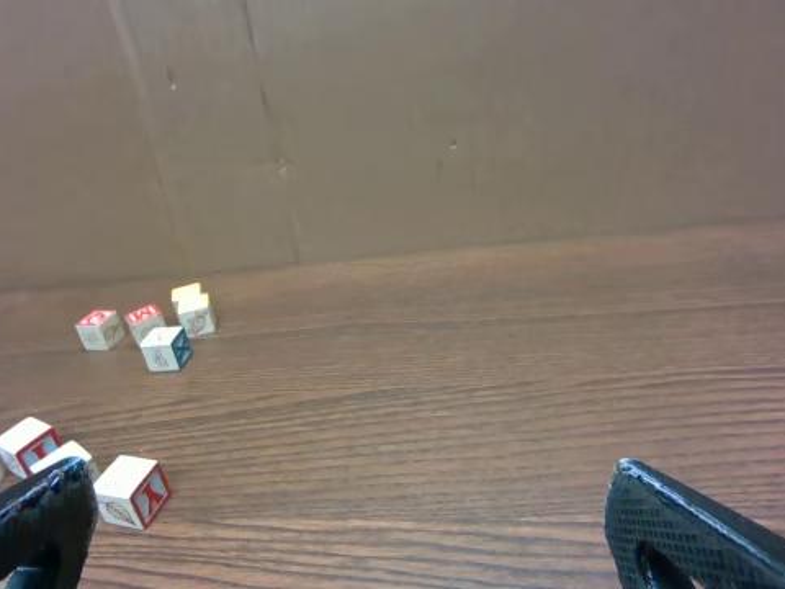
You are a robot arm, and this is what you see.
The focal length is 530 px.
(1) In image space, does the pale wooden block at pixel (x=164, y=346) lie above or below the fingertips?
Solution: Above
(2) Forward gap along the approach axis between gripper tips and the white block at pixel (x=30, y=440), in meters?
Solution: Around 0.222 meters
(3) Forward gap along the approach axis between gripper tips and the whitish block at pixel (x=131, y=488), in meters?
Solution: Around 0.166 meters
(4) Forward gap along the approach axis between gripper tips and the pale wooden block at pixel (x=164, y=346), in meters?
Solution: Around 0.333 meters
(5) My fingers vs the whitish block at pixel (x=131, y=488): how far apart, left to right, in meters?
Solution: Left by 0.130 meters
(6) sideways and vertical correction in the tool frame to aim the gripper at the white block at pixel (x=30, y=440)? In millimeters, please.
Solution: Left by 226 millimeters, down by 179 millimeters
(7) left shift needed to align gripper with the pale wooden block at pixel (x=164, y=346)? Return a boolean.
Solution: True
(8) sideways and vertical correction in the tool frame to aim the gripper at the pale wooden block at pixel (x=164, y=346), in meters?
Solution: Left by 0.163 meters, down by 0.166 meters
